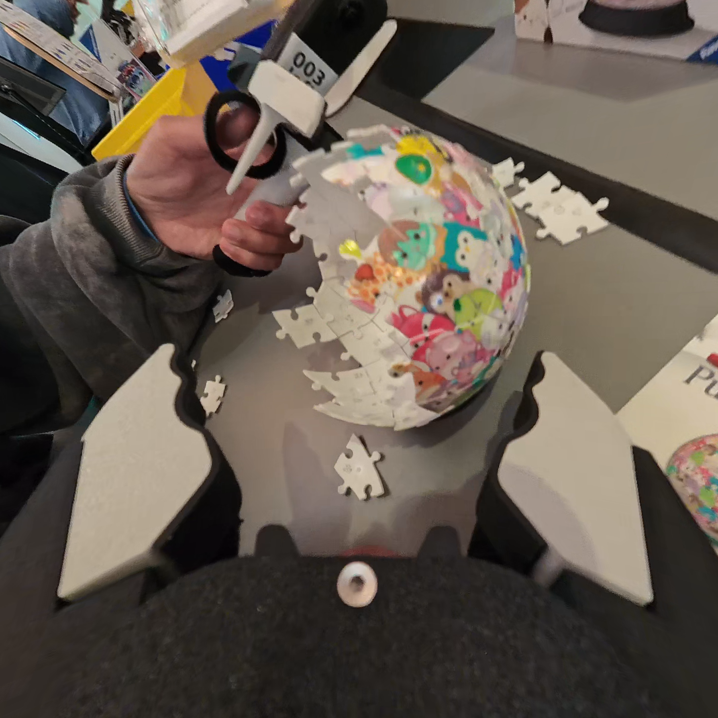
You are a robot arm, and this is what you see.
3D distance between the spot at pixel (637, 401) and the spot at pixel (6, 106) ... 2.624 meters
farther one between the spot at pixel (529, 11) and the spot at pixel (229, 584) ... the spot at pixel (529, 11)
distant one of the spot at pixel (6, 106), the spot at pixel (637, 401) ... the spot at pixel (6, 106)
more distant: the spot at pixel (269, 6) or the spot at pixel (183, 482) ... the spot at pixel (269, 6)
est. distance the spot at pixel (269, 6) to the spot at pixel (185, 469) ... 0.443 meters
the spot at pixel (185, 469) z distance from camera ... 0.070 meters
